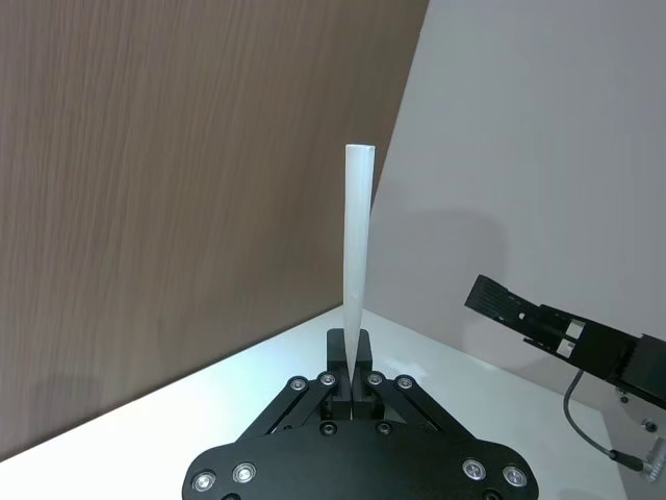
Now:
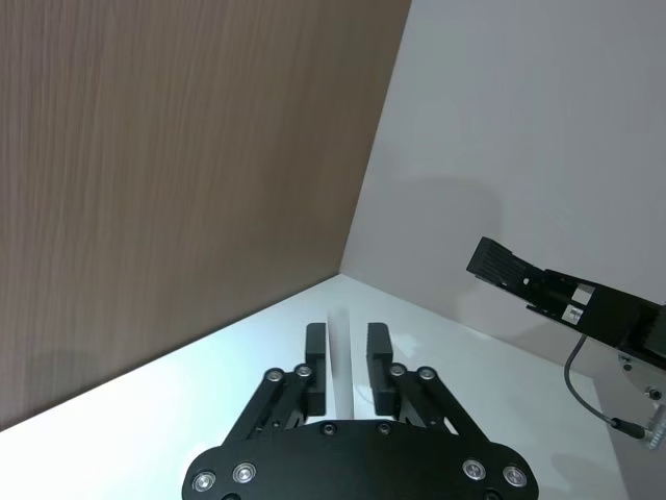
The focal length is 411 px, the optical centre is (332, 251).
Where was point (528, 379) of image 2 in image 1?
[534, 411]
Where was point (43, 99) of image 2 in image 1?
[79, 144]
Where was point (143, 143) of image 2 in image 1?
[164, 180]
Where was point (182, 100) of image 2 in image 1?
[202, 141]
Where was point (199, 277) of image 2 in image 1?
[211, 306]
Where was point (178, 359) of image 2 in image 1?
[189, 386]
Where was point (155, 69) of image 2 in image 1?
[178, 114]
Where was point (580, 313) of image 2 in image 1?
[572, 346]
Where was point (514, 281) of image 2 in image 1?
[510, 316]
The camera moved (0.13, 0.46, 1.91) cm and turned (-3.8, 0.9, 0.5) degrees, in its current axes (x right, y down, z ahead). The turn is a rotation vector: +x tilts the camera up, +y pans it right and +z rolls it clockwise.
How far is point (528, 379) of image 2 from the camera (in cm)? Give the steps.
Same point in image 1: (534, 411)
Lens distortion: small
With the camera's turn undone = (534, 411) rotated by (3.8, -0.9, -0.5) degrees = (523, 378)
Shift in x = 523 - 528 = -5 px, too small to triangulate
Depth: about 67.3 cm
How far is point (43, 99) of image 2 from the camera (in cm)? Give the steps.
Same point in image 1: (79, 144)
Lens distortion: small
With the camera's turn undone = (79, 144) rotated by (3.8, -0.9, -0.5) degrees = (64, 115)
Shift in x = 64 - 43 = 21 px
Pixels from centre = 64 - 332 = -268 px
Depth = (focal length * move right - pixels from centre * move ahead) / shift = (411 * 0.13 - (-268) * 1.91) / 21 = (53.43 - (-511.88)) / 21 = 565.31 / 21 = 26.9 cm
